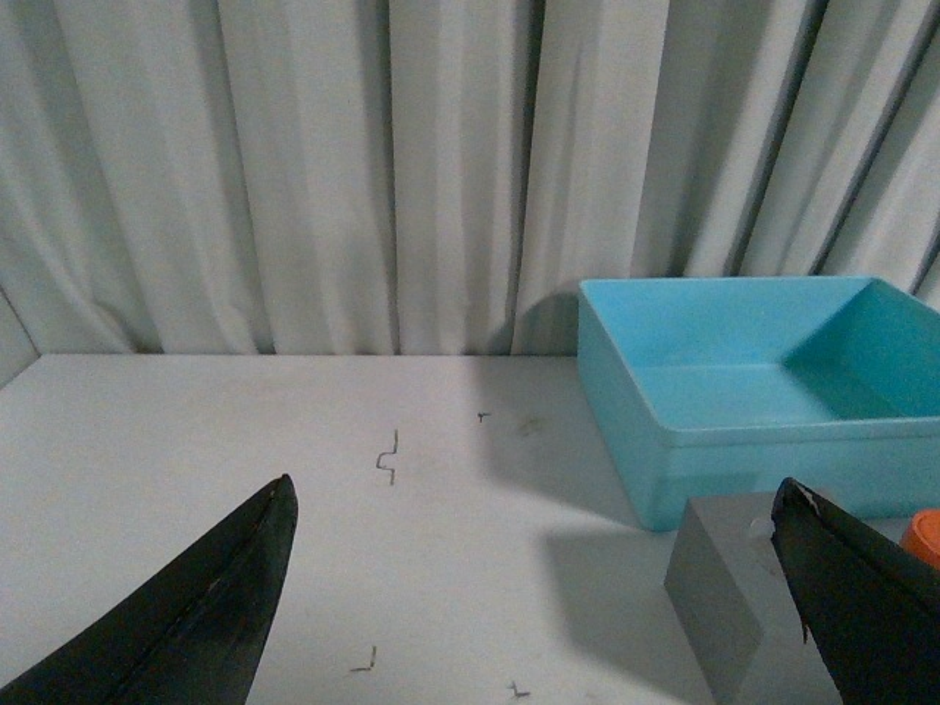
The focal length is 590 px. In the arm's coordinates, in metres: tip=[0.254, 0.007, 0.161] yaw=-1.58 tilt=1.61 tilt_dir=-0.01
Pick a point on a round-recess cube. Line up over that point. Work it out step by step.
Round-recess cube: at (721, 589)
Going straight down, the gripper lands: below the image
Gap right in the image: about 0.134 m
Gap up in the image: about 0.137 m
Image right, in the arm's axes = (cos(yaw), sin(yaw)) = (cos(-1.58), sin(-1.58)) = (-0.009, -1.000)
Image up, in the arm's axes = (-sin(yaw), cos(yaw)) = (1.000, -0.009)
Move = gap right * image right + gap up * image up = 0.134 * (-0.009, -1.000) + 0.137 * (1.000, -0.009) = (0.136, -0.135) m
New position = tip + move = (0.254, 0.007) + (0.136, -0.135) = (0.390, -0.128) m
Length of the move = sqrt(0.136^2 + (-0.135)^2) = 0.192 m
Lined up before the move (within 0.02 m)? 0.192 >= 0.02, so no
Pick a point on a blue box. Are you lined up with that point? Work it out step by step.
Blue box: at (646, 410)
Going straight down, the gripper lands: below the image
Gap right in the image: about 0.120 m
Gap up in the image: about 0.256 m
Image right, in the arm's axes = (cos(yaw), sin(yaw)) = (cos(-1.58), sin(-1.58)) = (-0.009, -1.000)
Image up, in the arm's axes = (-sin(yaw), cos(yaw)) = (1.000, -0.009)
Move = gap right * image right + gap up * image up = 0.120 * (-0.009, -1.000) + 0.256 * (1.000, -0.009) = (0.255, -0.122) m
New position = tip + move = (0.254, 0.007) + (0.255, -0.122) = (0.509, -0.115) m
Length of the move = sqrt(0.255^2 + (-0.122)^2) = 0.283 m
Lined up (within 0.02 m)? 0.283 >= 0.02, so no
